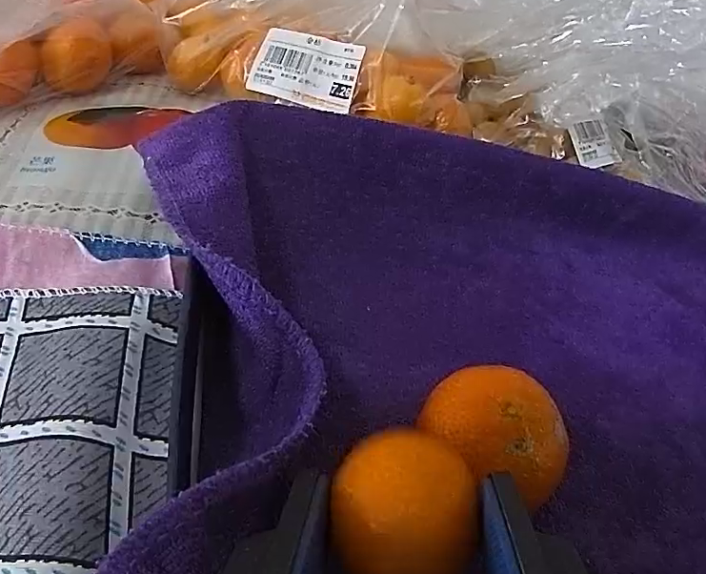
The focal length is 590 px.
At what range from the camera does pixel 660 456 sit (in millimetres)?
181

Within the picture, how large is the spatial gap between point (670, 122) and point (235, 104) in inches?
8.94

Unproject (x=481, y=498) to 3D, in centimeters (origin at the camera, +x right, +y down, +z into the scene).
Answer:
(2.5, 4.1, 10.7)

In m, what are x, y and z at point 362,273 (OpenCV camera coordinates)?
(0.003, -0.005, 0.210)

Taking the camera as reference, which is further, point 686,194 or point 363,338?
point 686,194

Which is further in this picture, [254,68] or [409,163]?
[254,68]

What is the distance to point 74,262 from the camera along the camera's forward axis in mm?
188

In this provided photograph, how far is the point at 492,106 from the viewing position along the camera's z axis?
0.988ft

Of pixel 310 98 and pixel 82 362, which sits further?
pixel 310 98

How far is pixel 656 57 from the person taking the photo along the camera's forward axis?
27.1cm

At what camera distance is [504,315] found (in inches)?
8.43

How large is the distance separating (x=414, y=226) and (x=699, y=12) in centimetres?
20.8

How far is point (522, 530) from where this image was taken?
0.289 feet

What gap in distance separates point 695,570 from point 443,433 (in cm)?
10.3

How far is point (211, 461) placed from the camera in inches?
5.04

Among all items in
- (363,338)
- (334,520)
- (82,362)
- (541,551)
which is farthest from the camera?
(363,338)

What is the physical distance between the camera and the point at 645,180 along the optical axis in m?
0.289

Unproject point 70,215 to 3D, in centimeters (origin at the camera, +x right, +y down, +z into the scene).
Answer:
(-10.8, -2.9, 20.4)

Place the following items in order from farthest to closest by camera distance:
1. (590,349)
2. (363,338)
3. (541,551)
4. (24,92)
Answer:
(24,92), (590,349), (363,338), (541,551)

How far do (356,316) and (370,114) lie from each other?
123mm

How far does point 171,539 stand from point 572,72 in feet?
0.936

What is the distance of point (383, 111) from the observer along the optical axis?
275 mm

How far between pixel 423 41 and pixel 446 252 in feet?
0.422
